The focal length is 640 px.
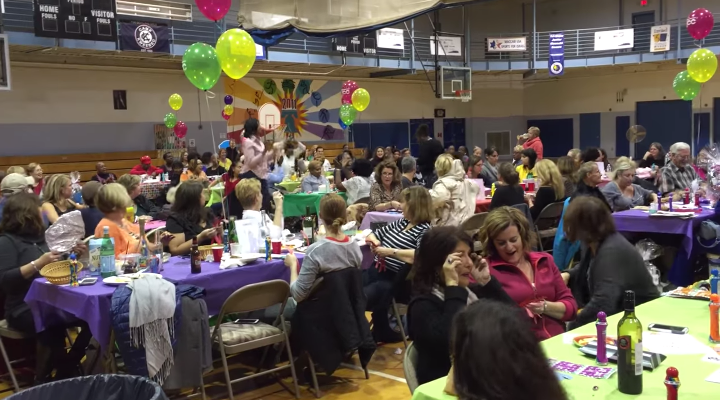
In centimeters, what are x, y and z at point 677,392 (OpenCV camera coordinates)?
(96, 58, 193)

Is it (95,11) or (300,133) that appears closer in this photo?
(95,11)

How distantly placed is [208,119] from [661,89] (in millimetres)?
12364

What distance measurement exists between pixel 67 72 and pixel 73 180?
399 centimetres

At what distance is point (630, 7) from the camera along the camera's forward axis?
18250 mm

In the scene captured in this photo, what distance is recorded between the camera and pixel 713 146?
7754 millimetres

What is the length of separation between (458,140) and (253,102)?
743cm

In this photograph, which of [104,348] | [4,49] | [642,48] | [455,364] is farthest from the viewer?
[642,48]

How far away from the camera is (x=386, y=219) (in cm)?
663

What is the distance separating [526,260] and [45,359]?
3.16m

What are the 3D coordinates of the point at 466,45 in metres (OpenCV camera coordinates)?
(2.78, -4.06, 16.80)

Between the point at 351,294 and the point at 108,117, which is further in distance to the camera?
the point at 108,117

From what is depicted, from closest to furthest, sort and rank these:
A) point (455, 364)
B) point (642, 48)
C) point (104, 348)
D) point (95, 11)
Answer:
point (455, 364) < point (104, 348) < point (95, 11) < point (642, 48)

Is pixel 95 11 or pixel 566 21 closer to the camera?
pixel 95 11

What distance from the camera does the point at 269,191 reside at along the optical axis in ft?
27.4

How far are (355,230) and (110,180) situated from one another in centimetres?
611

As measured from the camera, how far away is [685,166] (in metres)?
7.54

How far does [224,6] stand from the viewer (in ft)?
22.2

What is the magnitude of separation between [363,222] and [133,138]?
882 centimetres

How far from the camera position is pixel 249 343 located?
3932 millimetres

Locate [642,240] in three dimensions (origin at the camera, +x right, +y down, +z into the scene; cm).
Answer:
(270, 39, 611)

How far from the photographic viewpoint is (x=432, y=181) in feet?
29.5

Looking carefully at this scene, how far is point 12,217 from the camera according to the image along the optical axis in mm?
4168
